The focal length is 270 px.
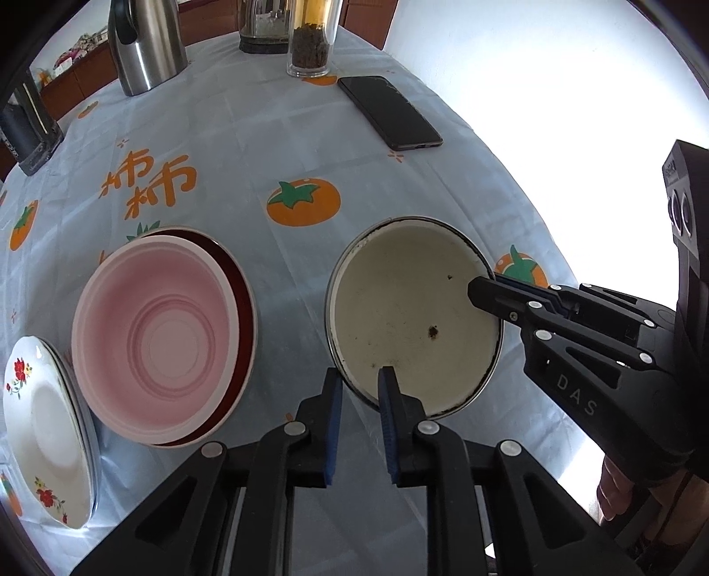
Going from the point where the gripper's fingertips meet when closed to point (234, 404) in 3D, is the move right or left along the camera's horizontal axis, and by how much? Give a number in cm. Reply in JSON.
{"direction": "left", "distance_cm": 6.0}

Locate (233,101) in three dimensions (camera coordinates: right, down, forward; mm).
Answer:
(-157, -259, 246)

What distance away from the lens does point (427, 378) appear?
0.509 ft

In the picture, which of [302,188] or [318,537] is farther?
[302,188]

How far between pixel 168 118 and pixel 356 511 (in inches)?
18.56

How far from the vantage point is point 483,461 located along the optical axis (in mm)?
65

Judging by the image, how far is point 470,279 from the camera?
0.155 metres

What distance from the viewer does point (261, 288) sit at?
194 mm

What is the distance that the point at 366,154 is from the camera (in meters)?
0.250

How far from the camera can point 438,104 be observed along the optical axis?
309 millimetres

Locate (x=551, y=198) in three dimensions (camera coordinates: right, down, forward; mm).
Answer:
(461, -255, 491)

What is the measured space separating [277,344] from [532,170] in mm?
673

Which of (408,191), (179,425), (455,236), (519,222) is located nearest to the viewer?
(179,425)

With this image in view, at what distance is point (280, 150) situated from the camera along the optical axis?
9.17 inches

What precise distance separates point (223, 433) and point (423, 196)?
269mm

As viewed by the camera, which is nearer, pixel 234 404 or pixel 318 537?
pixel 234 404

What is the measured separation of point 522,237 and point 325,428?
0.292 metres

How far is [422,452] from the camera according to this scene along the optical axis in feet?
0.232

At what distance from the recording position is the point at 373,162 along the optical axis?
9.76 inches

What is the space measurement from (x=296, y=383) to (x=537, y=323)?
0.501 ft

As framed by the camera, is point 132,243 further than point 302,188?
No

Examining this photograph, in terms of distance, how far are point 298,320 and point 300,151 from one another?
0.560 feet

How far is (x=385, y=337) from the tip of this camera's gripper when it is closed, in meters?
0.037

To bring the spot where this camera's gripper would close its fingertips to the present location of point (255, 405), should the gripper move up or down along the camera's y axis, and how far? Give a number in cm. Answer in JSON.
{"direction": "down", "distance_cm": 3.5}

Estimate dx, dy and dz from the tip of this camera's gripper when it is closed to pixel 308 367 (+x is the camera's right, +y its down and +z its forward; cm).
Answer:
(-3.4, 0.9, 5.5)

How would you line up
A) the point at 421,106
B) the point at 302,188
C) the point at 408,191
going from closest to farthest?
the point at 302,188 < the point at 408,191 < the point at 421,106

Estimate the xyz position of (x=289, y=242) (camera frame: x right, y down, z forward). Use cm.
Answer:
(-5.4, -5.0, 20.8)
